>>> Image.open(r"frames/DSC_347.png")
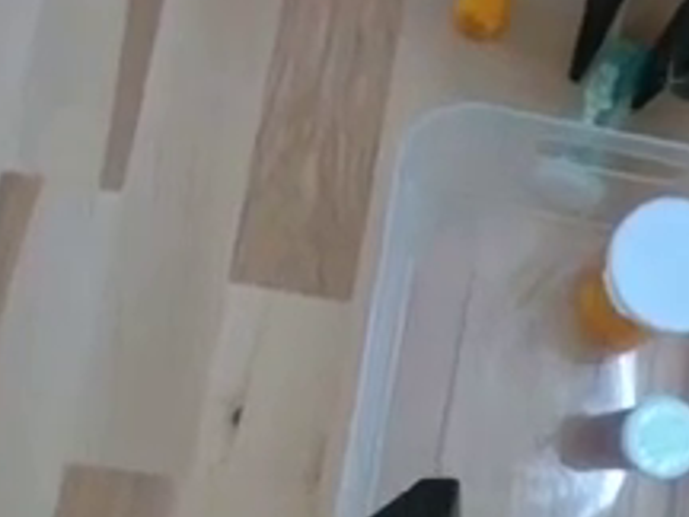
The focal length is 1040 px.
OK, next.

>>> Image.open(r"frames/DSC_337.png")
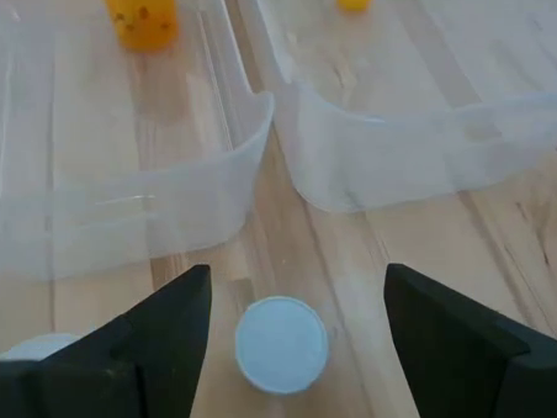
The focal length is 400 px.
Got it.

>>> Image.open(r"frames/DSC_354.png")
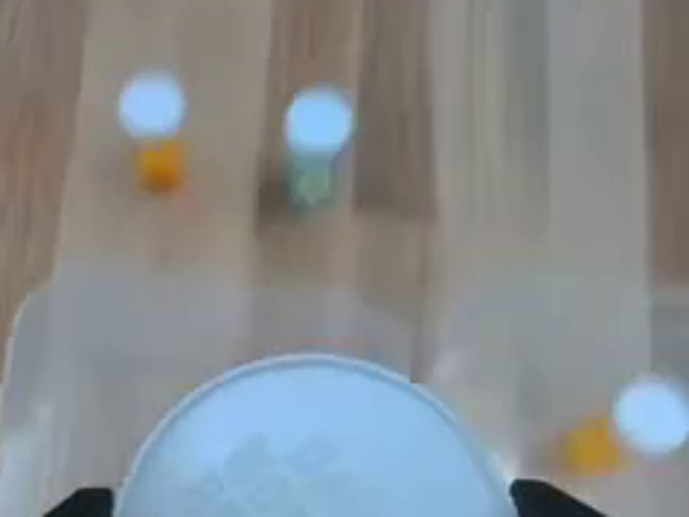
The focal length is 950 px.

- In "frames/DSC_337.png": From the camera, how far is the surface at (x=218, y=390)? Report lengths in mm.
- It's about 159mm away.
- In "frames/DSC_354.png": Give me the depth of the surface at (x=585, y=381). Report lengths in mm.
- Roughly 419mm.
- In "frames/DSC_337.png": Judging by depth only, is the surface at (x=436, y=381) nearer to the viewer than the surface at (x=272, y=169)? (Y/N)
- Y
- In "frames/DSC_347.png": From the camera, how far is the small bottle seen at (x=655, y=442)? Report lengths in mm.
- Roughly 318mm.
